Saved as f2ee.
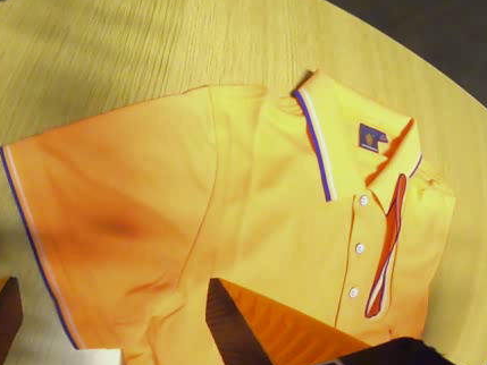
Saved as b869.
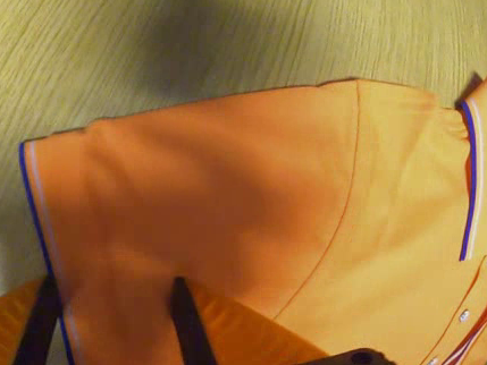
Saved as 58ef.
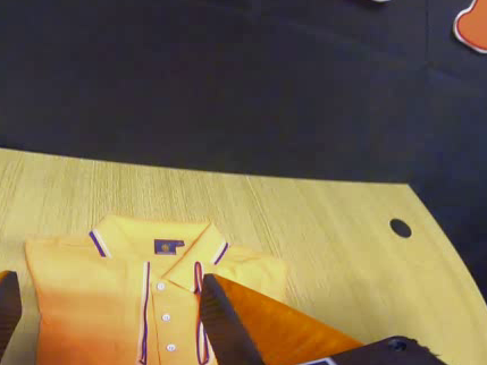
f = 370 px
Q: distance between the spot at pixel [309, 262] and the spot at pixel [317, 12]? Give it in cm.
40.1 centimetres
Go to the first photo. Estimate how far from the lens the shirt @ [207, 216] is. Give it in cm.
25.2 centimetres
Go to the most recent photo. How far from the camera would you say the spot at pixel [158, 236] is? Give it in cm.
48.4 centimetres
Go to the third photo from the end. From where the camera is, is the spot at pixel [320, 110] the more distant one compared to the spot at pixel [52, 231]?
yes
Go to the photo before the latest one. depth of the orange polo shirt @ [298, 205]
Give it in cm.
16.3 centimetres
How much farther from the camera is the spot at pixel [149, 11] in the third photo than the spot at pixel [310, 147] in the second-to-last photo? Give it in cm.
22.5 centimetres
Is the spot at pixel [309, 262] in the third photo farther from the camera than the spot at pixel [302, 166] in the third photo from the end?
yes
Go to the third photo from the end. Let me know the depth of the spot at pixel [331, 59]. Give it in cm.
36.6 centimetres
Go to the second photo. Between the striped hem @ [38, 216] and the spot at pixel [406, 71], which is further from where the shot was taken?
the spot at pixel [406, 71]
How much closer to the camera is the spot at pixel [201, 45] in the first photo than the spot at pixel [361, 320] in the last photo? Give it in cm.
19.5 centimetres
